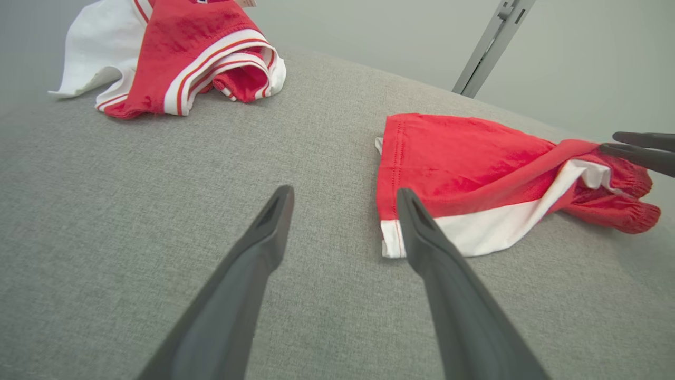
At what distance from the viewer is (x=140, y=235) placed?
0.161 metres

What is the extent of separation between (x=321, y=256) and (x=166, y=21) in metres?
0.252

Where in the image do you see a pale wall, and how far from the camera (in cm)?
(368, 26), 70.9 cm

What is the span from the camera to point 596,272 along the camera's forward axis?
21.6cm

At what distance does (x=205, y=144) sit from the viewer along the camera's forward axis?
0.218 metres

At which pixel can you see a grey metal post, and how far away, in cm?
(492, 47), 69.3 cm

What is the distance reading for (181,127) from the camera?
0.741ft

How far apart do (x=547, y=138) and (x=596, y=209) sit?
190 mm

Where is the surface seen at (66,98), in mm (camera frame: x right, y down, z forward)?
(-255, -79, 229)

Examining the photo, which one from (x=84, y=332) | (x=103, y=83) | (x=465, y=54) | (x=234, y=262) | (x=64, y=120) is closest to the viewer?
(x=234, y=262)

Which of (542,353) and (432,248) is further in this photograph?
(542,353)

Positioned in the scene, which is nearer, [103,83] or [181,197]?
[181,197]

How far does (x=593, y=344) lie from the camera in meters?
0.177

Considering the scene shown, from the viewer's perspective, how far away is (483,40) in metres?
0.685

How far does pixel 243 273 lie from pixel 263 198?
0.429ft

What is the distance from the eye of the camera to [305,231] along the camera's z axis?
18.6 cm

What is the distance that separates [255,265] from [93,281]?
5.51 inches

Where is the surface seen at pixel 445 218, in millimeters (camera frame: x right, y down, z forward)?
(87, 29, 203)

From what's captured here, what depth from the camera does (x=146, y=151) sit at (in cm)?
20.2
